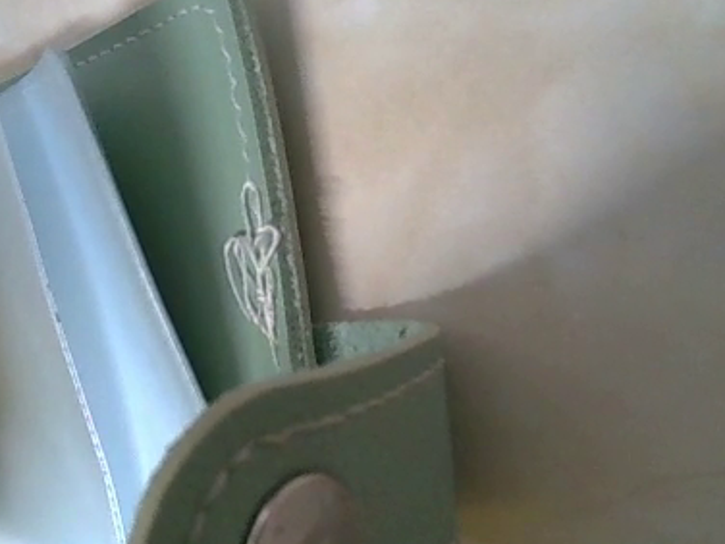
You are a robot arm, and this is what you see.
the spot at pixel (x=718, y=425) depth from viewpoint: 6 cm
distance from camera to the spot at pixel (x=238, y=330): 9 cm
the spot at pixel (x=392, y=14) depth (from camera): 8 cm
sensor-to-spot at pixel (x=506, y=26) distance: 7 cm
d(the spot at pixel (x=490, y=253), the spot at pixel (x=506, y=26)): 2 cm
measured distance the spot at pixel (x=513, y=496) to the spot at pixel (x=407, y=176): 3 cm
